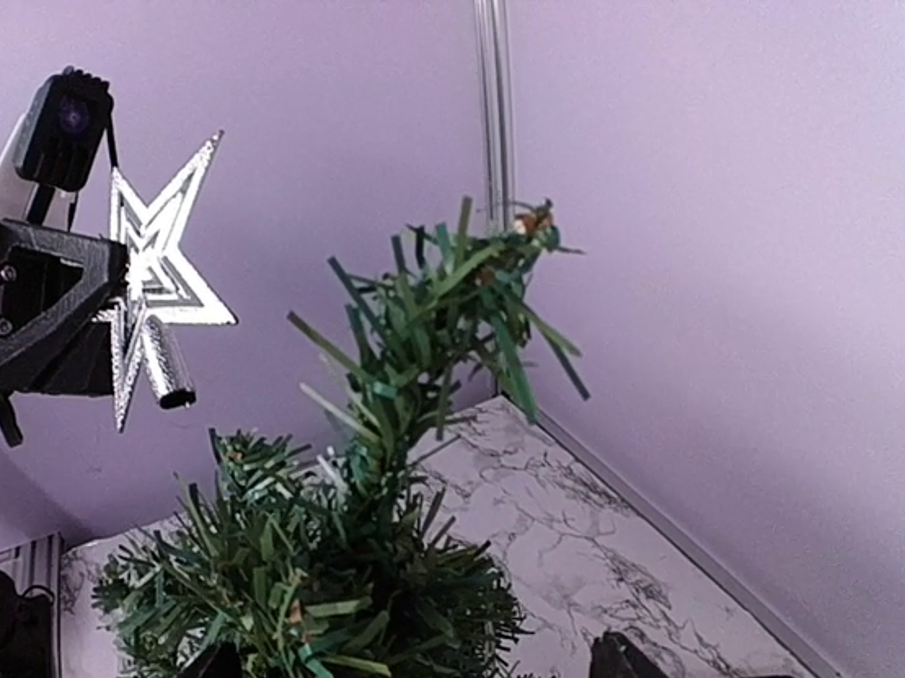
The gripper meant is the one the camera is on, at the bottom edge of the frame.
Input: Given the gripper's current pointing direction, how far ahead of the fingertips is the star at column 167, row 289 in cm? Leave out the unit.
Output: 9
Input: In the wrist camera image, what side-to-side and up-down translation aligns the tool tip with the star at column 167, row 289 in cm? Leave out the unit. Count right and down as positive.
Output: [-7, -5]
